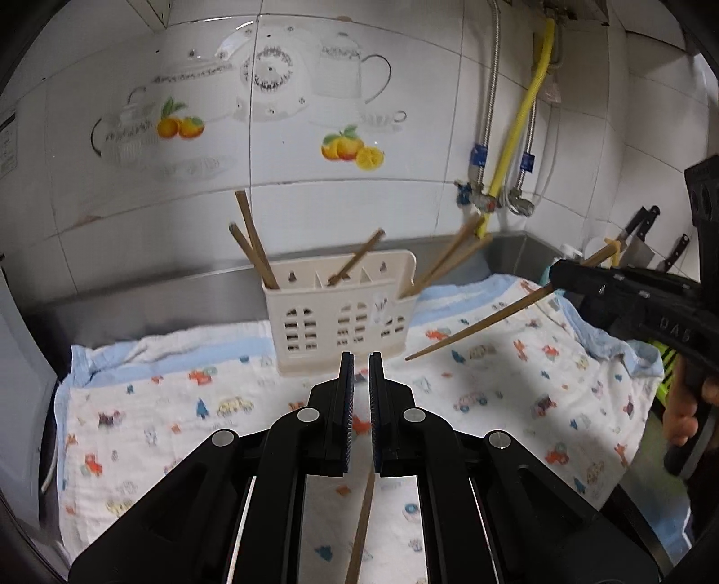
How far off is the yellow hose at pixel 515,130 from whoever took this picture (centimetres)? Just the number.
39.5
Roughly how far is the cream plastic utensil holder at pixel 342,315 from the yellow hose at pixel 515,130 in the actual scene (centimetres)? Just the number.
45.7
How far apart, point to point, are the wooden chopstick at pixel 362,521 and the cartoon-print cloth at pixel 494,404 (centimetres)? Just the number.
23.7
I'd like the distance from the camera to the cartoon-print cloth at pixel 494,404. Use centimetres. Just the number.
33.4
